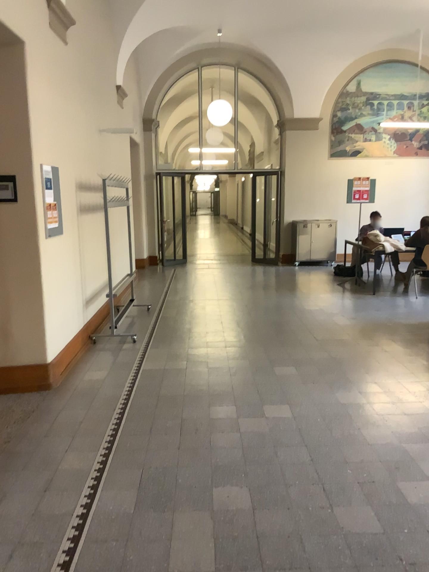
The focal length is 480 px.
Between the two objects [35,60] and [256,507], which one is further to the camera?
[35,60]

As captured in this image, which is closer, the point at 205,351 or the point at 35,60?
the point at 35,60

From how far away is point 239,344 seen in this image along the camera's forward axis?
4914 millimetres

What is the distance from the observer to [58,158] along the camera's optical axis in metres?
4.15

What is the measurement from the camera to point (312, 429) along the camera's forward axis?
3.17 meters

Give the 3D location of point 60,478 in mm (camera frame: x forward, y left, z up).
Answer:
(2646, 852, -1104)

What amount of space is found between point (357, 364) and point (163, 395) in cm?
182

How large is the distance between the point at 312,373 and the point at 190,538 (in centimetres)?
221

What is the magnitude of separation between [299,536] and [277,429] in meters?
1.00

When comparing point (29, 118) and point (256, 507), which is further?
point (29, 118)

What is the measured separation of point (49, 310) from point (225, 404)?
1648mm

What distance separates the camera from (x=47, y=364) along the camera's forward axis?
390cm

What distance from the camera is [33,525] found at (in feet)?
7.46

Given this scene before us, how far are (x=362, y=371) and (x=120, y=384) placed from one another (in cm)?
209

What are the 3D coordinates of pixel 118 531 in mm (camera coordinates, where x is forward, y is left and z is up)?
(2232, 446, -1183)

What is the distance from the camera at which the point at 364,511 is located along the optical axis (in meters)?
2.35

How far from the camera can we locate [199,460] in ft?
9.23

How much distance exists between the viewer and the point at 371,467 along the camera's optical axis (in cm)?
273

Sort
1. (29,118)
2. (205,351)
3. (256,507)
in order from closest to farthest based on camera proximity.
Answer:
(256,507), (29,118), (205,351)

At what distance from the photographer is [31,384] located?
386 cm

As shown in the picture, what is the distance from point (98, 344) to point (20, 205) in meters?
1.80

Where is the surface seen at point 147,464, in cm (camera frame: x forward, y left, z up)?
(277, 39, -108)

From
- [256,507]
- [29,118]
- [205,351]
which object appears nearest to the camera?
[256,507]
